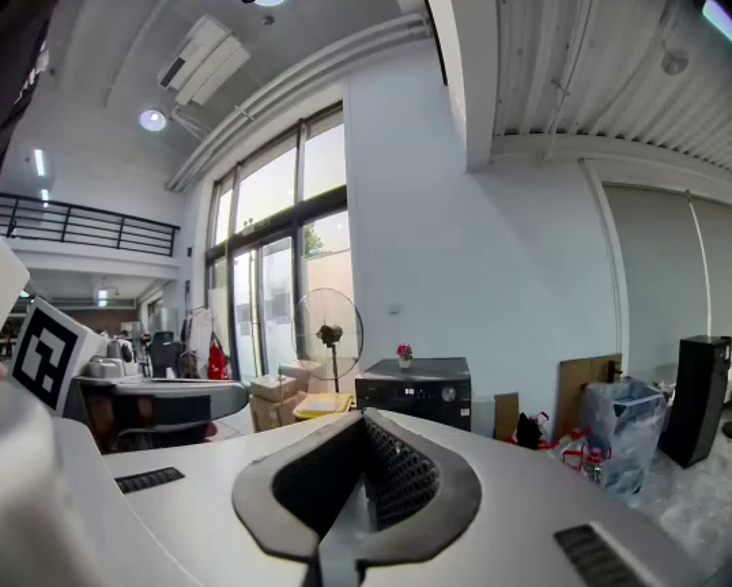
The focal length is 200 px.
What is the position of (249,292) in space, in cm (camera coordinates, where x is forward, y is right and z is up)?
(301.6, -185.6, 4.5)

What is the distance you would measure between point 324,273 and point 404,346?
5.362 ft

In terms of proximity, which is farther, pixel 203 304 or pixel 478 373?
pixel 203 304

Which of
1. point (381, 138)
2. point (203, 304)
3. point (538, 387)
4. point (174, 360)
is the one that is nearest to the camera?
point (538, 387)

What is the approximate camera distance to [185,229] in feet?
12.668

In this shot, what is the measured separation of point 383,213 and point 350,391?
1814 mm

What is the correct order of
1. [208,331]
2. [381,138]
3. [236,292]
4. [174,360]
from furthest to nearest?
[236,292] > [208,331] > [174,360] > [381,138]

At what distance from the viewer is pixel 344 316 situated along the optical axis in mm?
2165

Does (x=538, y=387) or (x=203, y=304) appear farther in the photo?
(x=203, y=304)

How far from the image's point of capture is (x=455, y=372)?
95.8cm

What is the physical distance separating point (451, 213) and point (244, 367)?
360.5 centimetres

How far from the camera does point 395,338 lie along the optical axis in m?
1.753

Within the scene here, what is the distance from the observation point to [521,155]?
4.499 ft

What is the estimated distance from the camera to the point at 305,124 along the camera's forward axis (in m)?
2.940

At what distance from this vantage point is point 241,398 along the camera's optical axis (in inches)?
5.11

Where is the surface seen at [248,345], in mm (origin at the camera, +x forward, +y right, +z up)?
(2948, -1893, -808)

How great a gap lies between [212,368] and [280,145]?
13.034 ft

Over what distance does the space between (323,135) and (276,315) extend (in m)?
2.849

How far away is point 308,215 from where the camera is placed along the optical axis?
262.7 centimetres

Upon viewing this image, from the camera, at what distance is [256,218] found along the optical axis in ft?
10.334

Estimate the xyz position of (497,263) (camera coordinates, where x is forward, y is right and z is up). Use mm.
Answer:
(1472, 1034, 250)

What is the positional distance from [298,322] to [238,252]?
193.9 cm

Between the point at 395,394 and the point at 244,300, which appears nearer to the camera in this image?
the point at 395,394
